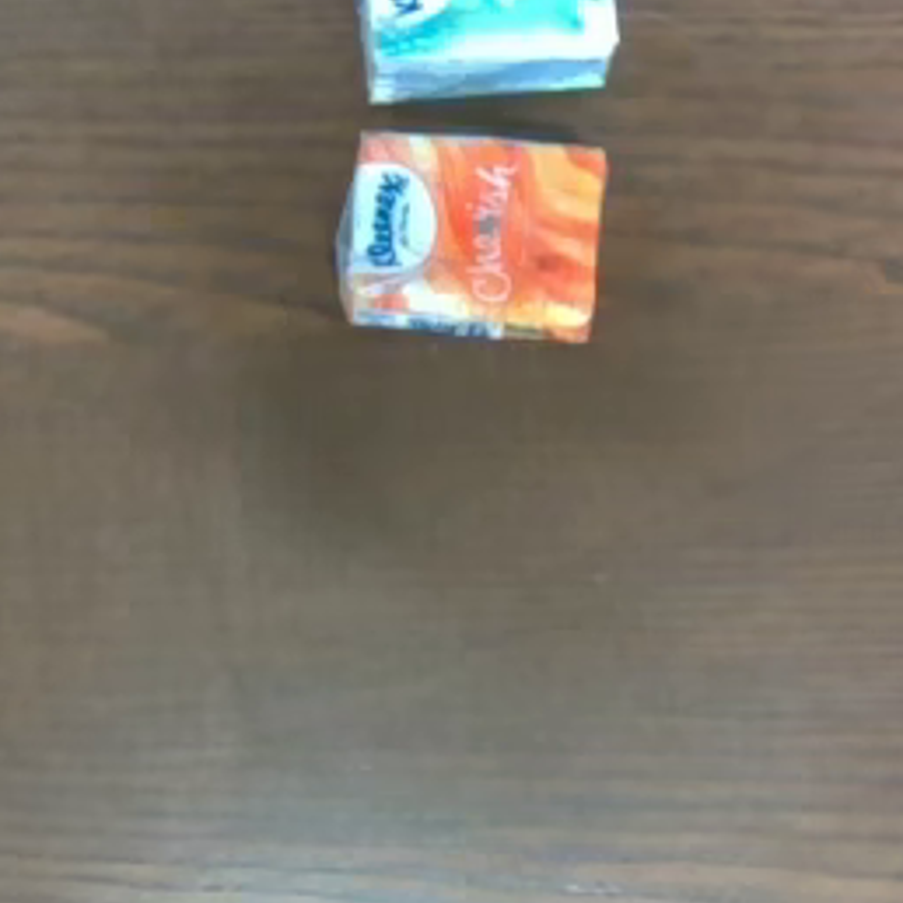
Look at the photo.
Depth of the teal pack at column 481, row 26 from the viewer?
(1) 3.7 inches (2) 7.0 inches (3) 13.1 inches
(3)
Depth of the orange pack at column 474, row 208 from the viewer?
(1) 19.9 inches (2) 8.4 inches (3) 12.9 inches
(3)
How wide must the gripper open to fit around the orange pack at column 474, row 208?
(1) 5.9 inches (2) 12.4 inches (3) 2.8 inches
(3)
